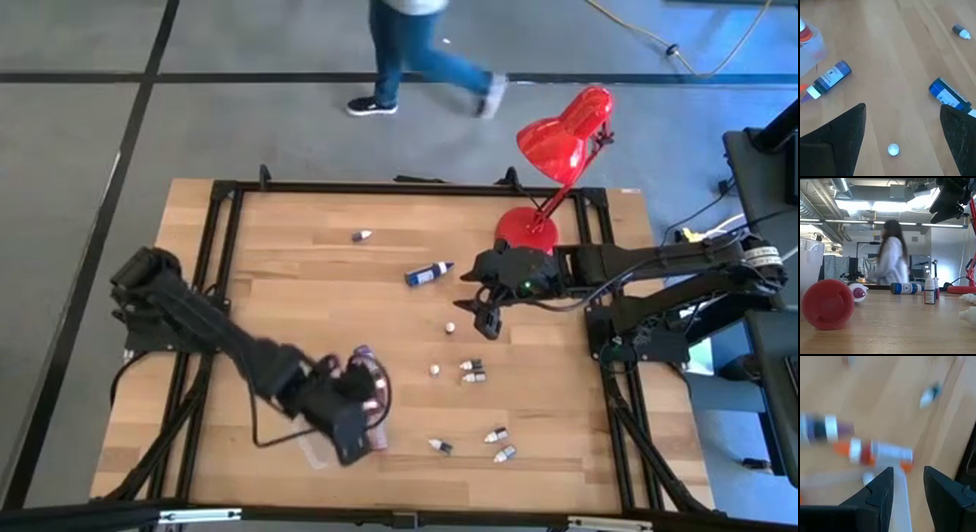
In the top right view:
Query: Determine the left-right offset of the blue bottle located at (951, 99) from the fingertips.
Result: From here, 10.1 cm to the right.
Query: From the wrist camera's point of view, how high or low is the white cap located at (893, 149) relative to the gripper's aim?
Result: 12.2 cm down.
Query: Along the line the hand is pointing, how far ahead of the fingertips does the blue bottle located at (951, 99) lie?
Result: Roughly 16.3 cm.
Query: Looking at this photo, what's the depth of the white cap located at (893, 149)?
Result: I'd estimate 24.9 cm.
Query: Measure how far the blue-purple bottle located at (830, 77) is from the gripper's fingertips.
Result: Close to 25.6 cm.
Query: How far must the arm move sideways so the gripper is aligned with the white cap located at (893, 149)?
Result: My estimate is 0.3 cm to the left.
